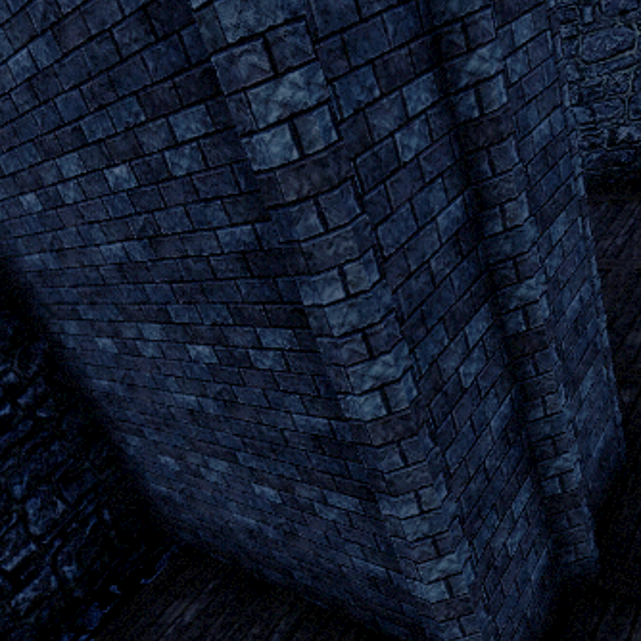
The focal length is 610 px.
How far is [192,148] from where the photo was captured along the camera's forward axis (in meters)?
3.72

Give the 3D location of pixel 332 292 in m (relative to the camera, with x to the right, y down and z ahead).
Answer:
(0.04, -0.14, 3.19)

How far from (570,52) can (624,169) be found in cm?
260

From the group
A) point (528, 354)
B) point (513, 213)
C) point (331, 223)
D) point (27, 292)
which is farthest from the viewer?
point (27, 292)

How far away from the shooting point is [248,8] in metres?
2.65

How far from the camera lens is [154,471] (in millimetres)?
6826

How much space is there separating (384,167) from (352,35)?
658 mm

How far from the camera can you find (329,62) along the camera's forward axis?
2944 millimetres

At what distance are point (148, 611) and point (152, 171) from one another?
5070 mm

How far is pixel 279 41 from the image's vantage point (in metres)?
2.72

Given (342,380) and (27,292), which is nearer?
(342,380)

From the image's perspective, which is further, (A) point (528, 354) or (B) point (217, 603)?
(B) point (217, 603)

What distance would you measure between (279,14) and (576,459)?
4.03m

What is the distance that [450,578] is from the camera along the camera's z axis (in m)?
4.04

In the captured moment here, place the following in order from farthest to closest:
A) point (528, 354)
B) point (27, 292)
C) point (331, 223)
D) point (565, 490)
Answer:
point (27, 292)
point (565, 490)
point (528, 354)
point (331, 223)

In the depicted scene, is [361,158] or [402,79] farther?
[402,79]

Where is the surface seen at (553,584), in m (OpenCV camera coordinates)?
(1.89, 2.19, 5.27)

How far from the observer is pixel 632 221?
11707 millimetres

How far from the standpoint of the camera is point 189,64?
3391mm

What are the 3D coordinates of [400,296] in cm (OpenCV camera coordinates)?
(41, -13, 344)

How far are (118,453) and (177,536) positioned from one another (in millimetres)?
1309

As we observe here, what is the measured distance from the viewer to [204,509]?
6540mm

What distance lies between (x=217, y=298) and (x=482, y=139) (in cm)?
201
